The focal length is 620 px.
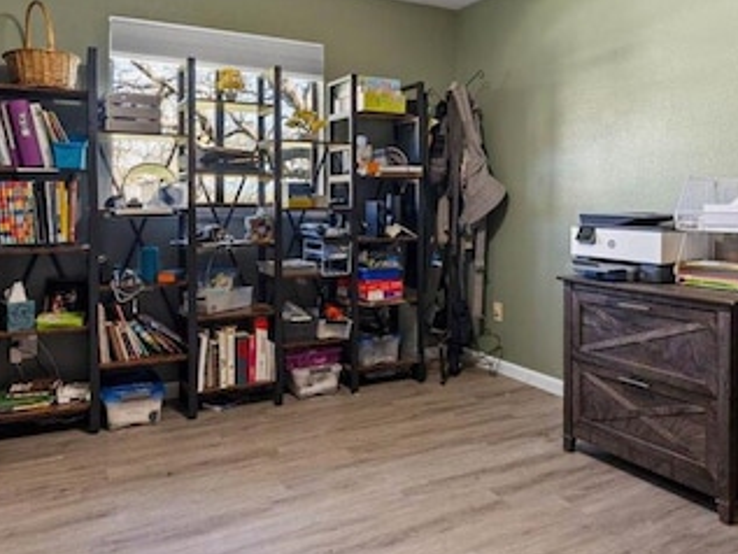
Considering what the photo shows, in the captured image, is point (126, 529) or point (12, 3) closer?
point (126, 529)

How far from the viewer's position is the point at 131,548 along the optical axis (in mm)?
2228

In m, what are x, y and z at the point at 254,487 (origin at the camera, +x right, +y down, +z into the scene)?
(-0.45, 0.81, 2.63)

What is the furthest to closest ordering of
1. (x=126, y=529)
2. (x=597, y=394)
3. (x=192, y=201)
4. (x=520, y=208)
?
(x=520, y=208) → (x=192, y=201) → (x=597, y=394) → (x=126, y=529)

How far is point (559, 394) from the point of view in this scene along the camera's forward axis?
3.71m

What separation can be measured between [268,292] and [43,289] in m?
1.20

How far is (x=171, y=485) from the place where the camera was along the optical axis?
8.73 feet

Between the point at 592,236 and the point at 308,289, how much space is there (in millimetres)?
1856

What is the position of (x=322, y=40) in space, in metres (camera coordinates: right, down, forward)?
(-0.30, -1.56, 3.88)

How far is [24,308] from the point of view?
3.03m

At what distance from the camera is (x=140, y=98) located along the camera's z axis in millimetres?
3141

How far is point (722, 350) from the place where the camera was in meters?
2.23

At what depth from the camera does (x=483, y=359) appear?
4.27 metres

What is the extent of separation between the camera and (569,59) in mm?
3463

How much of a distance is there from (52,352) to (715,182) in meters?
3.38

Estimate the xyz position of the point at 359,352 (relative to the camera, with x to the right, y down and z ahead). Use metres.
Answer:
(-0.05, 0.44, 3.91)

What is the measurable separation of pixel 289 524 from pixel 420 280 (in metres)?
1.85

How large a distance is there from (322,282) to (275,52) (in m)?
1.47

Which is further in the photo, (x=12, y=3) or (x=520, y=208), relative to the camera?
(x=520, y=208)

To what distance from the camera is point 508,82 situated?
393 cm

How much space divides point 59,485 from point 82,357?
896mm

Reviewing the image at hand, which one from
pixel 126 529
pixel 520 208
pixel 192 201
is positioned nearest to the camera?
pixel 126 529
